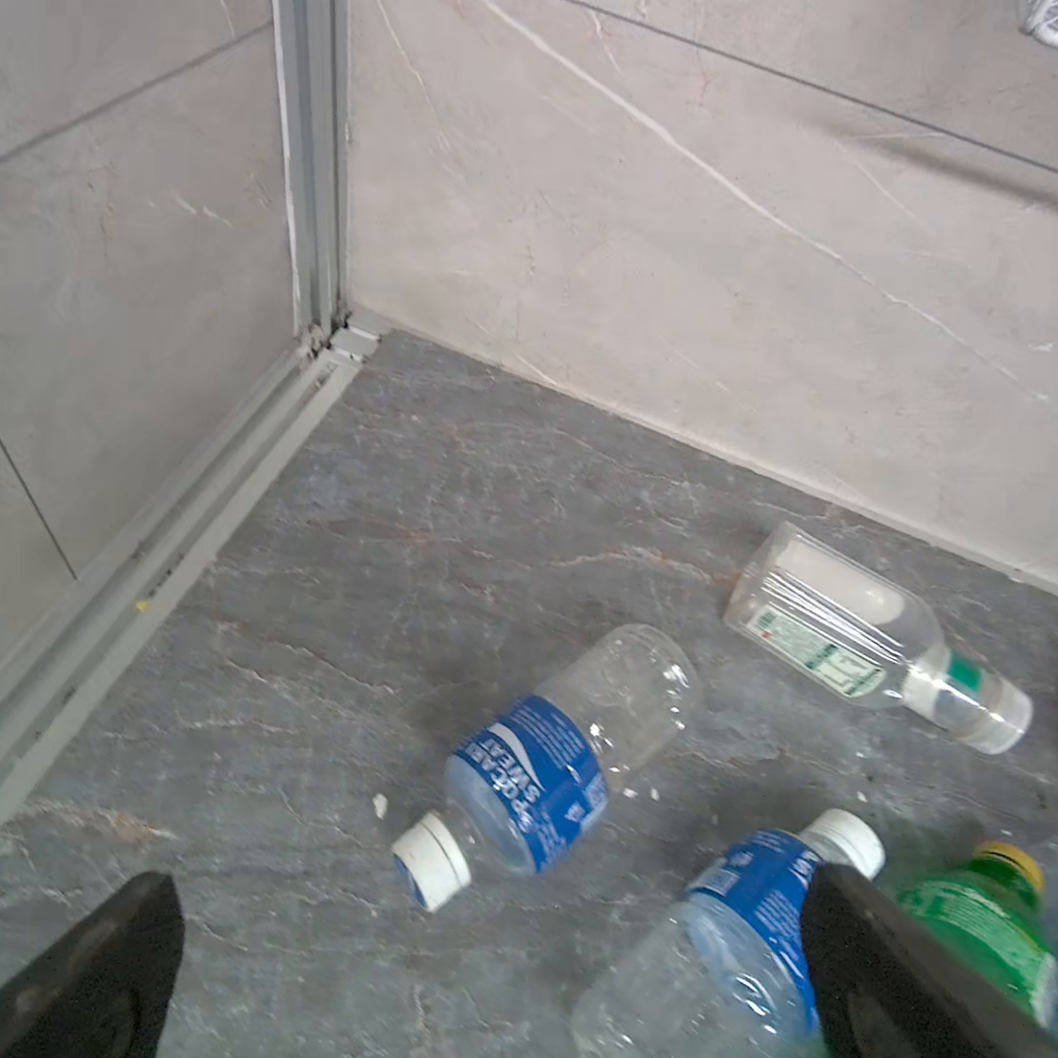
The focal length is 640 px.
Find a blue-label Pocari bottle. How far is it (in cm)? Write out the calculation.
Location: (525, 777)
Opposite edges: (416, 899), (667, 637)
Span in the image = √((667 − 416)² + (899 − 637)²) = 363 px
Real span ≈ 16.2 cm
Depth = focal length × real span / span in the image = 640 × 16.2 / 363 = 28.6 cm
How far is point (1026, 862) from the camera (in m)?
0.327
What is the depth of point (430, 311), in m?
0.538
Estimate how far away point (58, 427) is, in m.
0.344
